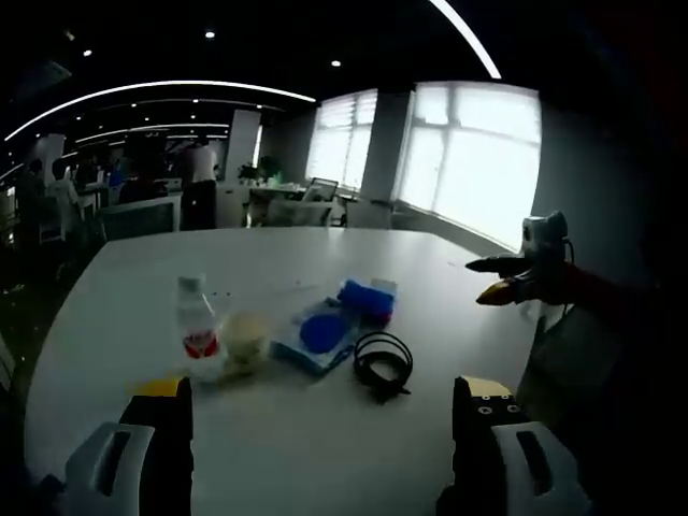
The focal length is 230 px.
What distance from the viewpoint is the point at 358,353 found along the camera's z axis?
40.2cm

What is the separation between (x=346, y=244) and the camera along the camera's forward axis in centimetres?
97.5

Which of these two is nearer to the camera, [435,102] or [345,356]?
[345,356]

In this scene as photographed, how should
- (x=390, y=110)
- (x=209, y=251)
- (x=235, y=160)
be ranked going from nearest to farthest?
(x=209, y=251) → (x=390, y=110) → (x=235, y=160)

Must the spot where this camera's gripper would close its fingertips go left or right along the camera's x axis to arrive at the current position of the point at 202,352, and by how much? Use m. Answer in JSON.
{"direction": "left", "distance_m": 0.172}

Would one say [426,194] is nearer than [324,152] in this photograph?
Yes

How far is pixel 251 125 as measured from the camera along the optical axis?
4596mm

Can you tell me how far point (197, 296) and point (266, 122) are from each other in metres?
6.85

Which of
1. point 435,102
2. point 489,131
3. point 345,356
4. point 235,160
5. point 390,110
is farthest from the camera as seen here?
point 235,160

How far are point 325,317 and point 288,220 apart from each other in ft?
2.82

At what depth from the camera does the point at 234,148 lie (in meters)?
4.66

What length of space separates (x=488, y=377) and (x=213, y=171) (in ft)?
10.97

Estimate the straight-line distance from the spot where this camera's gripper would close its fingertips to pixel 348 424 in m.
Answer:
0.22

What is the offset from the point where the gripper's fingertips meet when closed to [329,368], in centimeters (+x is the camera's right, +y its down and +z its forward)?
(-0.2, 11.1, 24.5)

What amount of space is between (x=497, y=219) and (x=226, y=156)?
5636 millimetres

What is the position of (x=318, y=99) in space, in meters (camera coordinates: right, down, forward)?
(-0.300, -3.944, 4.048)

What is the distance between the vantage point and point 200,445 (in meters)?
0.20

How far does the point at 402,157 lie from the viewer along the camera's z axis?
2709 millimetres

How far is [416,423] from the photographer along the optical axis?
0.28 m

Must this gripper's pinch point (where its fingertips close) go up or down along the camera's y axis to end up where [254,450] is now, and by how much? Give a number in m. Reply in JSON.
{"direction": "down", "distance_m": 0.173}

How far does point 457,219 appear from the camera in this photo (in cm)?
225.3

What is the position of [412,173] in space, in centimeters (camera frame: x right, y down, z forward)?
(106.1, -133.0, 268.3)

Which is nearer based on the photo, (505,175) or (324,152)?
(505,175)

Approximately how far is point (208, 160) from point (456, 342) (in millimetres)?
3253

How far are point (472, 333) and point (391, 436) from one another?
0.38 m

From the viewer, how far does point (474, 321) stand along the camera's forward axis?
0.56m

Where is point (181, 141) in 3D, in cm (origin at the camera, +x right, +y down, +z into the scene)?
(-370.9, -326.2, 399.2)
